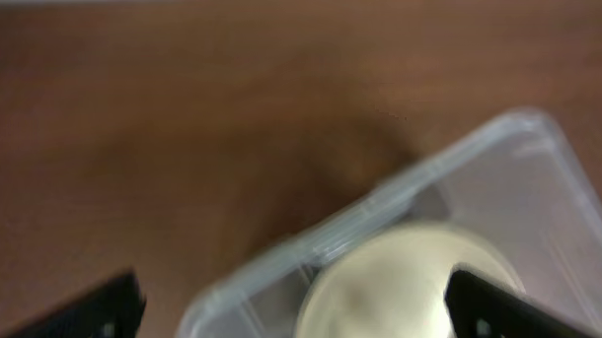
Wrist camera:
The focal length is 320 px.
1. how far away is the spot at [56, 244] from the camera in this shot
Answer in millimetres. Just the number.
297
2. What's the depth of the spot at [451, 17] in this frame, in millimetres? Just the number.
372
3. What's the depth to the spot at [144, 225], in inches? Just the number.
12.2
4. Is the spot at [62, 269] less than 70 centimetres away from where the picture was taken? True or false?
true
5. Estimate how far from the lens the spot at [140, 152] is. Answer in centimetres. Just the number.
31.5
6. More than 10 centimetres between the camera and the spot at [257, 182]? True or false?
true
